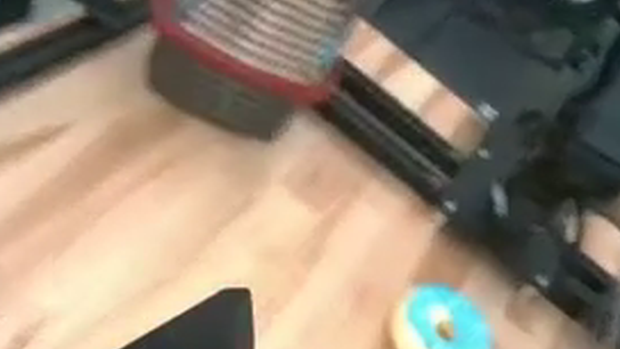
Find which of pixel (x=555, y=35) and pixel (x=92, y=3) lies farther from the camera.
Answer:
pixel (x=555, y=35)
Checking: how far is pixel (x=313, y=163) from my camera right now? Roughly is fine. Don't use digits.
Answer:
sixty-five centimetres
the depth at pixel (x=249, y=277)? Roughly is fine. Don't use digits.
Answer:
fifty-four centimetres
Of pixel (x=523, y=247) and pixel (x=12, y=131), which has the smaller depth?
Answer:
pixel (x=12, y=131)
